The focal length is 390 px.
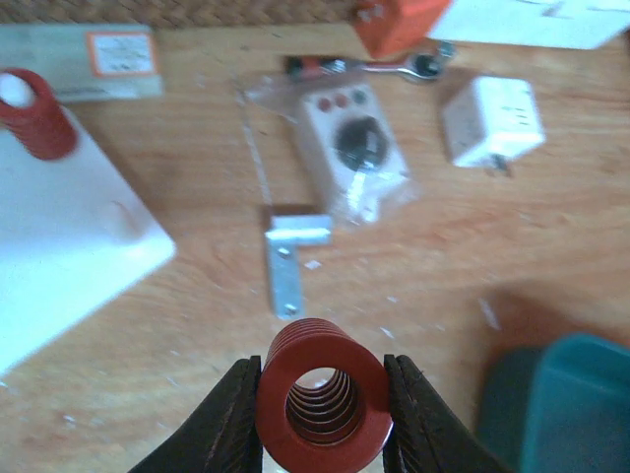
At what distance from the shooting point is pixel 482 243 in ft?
1.106

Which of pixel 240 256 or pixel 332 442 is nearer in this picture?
pixel 332 442

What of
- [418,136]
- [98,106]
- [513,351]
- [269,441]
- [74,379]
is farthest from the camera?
[418,136]

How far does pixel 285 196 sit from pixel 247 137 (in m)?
0.055

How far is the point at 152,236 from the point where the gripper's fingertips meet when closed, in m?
0.188

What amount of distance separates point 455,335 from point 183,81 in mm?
291

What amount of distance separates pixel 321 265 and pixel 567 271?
24.3cm

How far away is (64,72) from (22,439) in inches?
8.86

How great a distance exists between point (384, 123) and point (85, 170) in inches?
8.13

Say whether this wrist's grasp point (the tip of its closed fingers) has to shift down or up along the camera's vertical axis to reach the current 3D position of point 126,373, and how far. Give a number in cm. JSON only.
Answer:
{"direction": "down", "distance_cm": 4.8}

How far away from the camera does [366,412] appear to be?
81 mm

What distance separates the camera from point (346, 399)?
0.307 ft

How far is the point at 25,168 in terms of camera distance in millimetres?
231

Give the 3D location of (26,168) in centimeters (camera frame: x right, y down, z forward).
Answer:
(-18.1, -4.5, 23.1)

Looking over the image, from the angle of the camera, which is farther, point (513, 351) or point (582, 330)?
point (582, 330)

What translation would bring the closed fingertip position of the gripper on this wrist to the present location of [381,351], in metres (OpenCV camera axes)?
(0.044, 0.048, 0.191)

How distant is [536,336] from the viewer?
0.331 m

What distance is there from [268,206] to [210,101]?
94mm

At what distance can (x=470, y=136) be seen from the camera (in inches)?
12.45

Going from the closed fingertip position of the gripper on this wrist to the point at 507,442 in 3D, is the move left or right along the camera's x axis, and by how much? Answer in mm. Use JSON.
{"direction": "right", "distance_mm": 121}

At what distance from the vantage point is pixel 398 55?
0.353 meters

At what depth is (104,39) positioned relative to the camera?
0.860 ft

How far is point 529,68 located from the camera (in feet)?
1.348

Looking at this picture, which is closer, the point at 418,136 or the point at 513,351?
the point at 513,351

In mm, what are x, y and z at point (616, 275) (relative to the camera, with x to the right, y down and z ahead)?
(293, 34, 376)

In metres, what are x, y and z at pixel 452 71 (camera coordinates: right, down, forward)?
(0.129, -0.167, 0.375)

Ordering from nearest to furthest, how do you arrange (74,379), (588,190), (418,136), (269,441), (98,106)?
(269,441), (74,379), (98,106), (418,136), (588,190)
